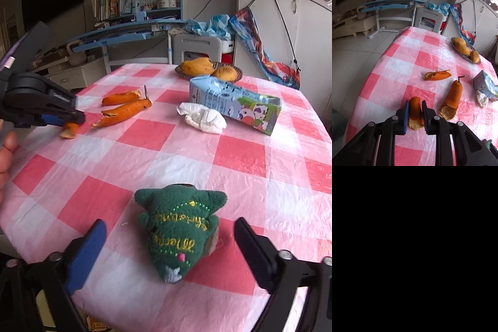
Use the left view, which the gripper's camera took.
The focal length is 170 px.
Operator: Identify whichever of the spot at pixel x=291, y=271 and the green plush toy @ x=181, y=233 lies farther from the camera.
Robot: The green plush toy @ x=181, y=233.
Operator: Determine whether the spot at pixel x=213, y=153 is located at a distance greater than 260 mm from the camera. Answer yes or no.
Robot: No.
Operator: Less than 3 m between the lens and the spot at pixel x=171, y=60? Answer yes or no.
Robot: Yes.
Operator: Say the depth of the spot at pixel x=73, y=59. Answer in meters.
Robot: 1.116 m.
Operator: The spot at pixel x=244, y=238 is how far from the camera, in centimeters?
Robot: 8.9 cm.
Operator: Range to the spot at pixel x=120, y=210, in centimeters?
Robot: 13.2 cm.
